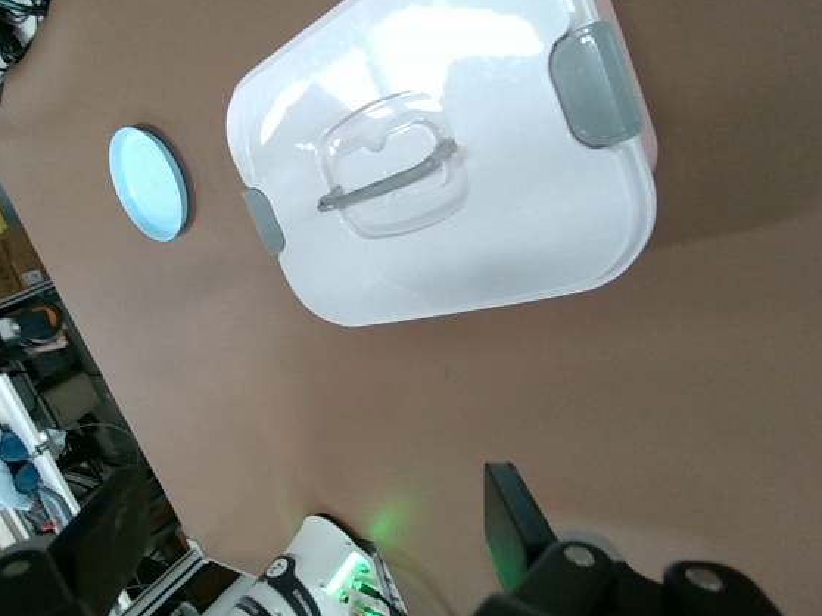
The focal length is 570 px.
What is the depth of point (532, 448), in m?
0.637
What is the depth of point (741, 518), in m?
0.515
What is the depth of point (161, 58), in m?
0.770
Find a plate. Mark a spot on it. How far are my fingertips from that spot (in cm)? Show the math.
Where the fingertips would meet: pixel (316, 475), depth ≈ 16.4 cm
Plate: pixel (149, 183), depth ≈ 89.4 cm
Forward = object depth − fingertip depth = 89.4 − 16.4 = 73.0 cm
Right of the fingertips ≈ -31.0 cm
Down from the fingertips ≈ -19.2 cm
Distance = √(forward² + right² + down²) = √(73.0² + (-31.0)² + (-19.2)²) = 81.6 cm
